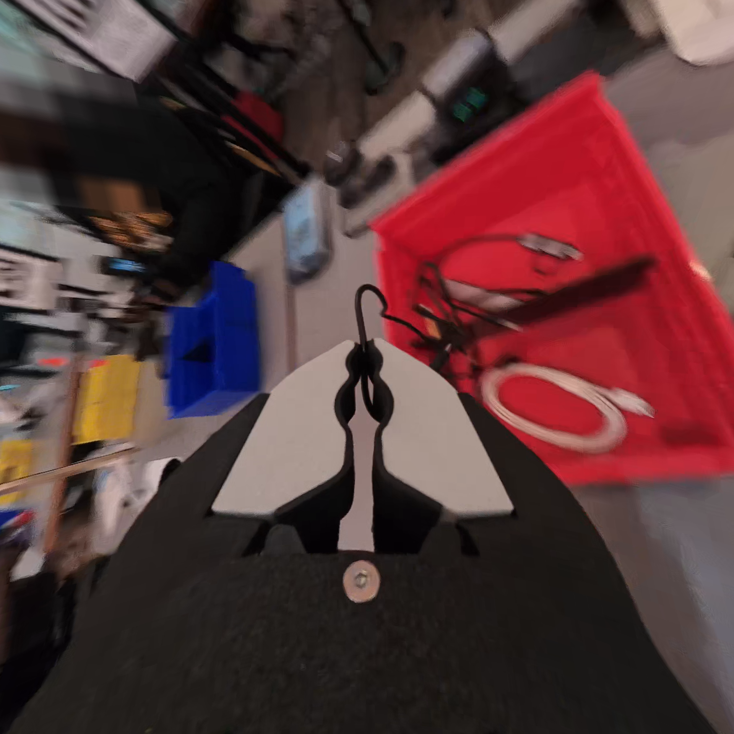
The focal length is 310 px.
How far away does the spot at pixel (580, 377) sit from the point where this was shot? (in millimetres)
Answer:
~287 millimetres.
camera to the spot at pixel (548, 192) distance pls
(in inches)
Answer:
~12.7 inches.
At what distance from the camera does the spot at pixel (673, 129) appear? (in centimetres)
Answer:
~27.6 centimetres.
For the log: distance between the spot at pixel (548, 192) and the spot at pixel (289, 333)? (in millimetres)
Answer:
~444 millimetres.
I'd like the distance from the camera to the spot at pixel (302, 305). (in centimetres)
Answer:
~57.0 centimetres.
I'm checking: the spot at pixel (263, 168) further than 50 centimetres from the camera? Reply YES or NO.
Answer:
YES.
